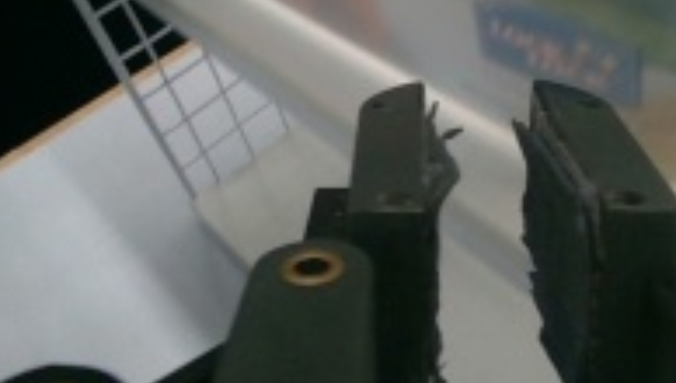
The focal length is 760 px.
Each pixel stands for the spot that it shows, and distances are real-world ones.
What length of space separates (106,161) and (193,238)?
104 millimetres

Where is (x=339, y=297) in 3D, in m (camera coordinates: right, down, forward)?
(0.000, 0.009, 0.067)

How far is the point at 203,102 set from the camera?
0.509 m

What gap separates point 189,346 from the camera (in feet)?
1.290

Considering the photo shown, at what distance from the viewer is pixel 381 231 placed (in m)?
0.077

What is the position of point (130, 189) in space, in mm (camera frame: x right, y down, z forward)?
(-125, -3, 481)

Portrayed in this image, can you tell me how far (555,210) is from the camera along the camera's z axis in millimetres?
85

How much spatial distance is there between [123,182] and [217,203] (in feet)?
0.289

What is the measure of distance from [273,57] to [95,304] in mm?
282

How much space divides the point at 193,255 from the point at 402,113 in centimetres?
34.8

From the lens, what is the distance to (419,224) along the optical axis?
7.7 centimetres

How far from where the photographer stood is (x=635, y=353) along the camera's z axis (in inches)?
3.01

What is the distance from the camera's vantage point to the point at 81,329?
1.377ft

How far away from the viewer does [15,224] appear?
1.609 feet

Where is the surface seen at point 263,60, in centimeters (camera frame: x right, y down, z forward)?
(-1.8, -3.2, 18.5)

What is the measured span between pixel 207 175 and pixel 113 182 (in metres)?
0.066

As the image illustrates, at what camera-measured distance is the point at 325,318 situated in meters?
0.065
